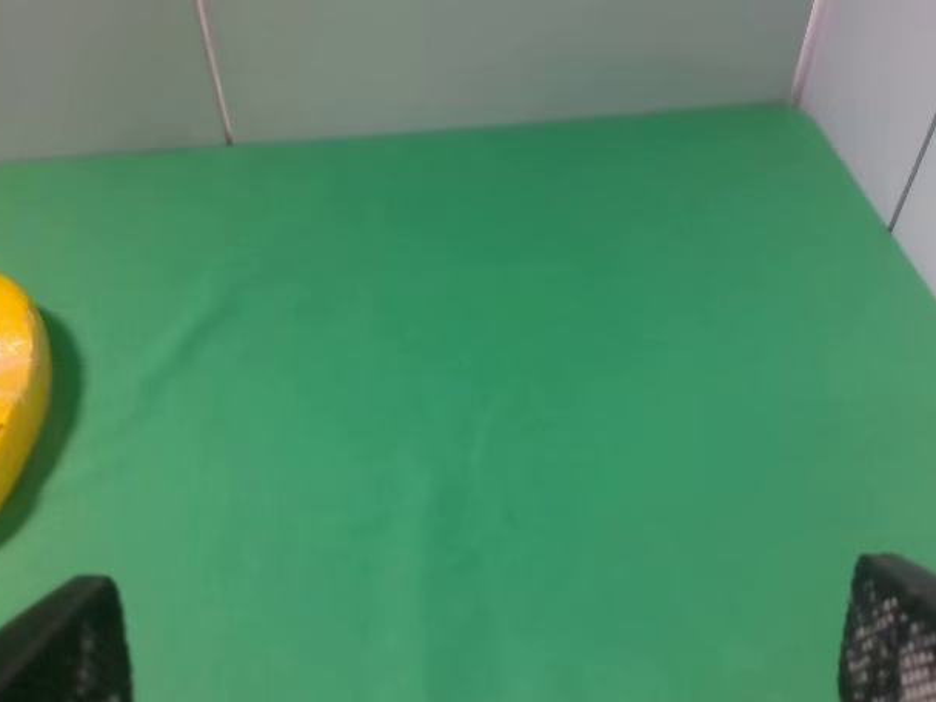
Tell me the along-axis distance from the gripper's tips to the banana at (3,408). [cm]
31.5
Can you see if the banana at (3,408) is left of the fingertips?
Yep
